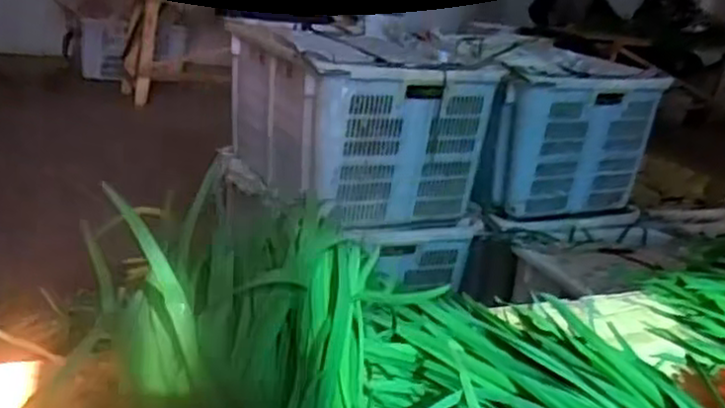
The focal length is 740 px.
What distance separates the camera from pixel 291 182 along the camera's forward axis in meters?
1.655

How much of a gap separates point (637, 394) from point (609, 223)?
1457 mm

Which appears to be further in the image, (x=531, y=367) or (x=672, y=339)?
(x=672, y=339)

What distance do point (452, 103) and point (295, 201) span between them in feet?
1.311

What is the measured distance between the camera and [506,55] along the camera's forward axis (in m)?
1.874

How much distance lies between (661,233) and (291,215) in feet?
3.090

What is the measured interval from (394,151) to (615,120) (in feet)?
1.997

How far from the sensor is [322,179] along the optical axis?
1.512 metres

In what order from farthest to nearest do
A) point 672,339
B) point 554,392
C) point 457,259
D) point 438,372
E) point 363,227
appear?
point 457,259, point 363,227, point 672,339, point 438,372, point 554,392

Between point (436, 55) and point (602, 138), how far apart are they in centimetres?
45.8

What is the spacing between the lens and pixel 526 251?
1604 millimetres

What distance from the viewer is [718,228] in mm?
2017

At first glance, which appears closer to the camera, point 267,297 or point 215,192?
point 267,297

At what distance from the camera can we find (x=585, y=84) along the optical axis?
1695 millimetres

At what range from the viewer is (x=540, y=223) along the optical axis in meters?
1.858

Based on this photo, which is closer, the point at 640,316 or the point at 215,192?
the point at 640,316

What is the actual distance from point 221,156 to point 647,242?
1132 mm

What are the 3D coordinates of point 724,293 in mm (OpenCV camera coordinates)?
(384, 95, 789)

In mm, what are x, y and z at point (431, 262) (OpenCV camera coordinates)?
(160, 136, 1737)

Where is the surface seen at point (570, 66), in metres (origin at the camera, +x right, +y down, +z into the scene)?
(0.539, -0.356, 1.931)

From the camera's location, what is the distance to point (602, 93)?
5.694 ft

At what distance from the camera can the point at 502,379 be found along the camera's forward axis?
55.2 centimetres

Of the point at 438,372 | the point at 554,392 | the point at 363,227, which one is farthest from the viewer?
the point at 363,227
